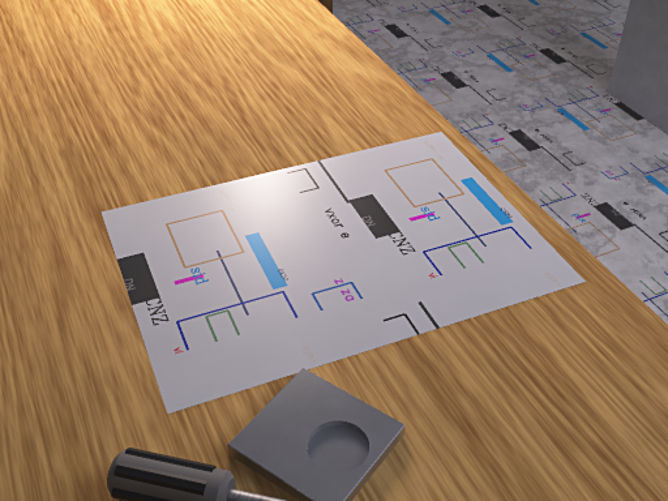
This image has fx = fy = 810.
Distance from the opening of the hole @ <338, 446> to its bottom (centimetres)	0.4
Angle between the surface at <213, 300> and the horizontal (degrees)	0
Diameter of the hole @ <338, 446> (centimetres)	3.5
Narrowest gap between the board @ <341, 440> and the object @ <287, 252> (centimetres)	0.4
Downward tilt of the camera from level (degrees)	41
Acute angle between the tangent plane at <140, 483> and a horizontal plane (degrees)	53
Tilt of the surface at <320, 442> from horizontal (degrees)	0
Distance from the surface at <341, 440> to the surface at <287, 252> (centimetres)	17.2
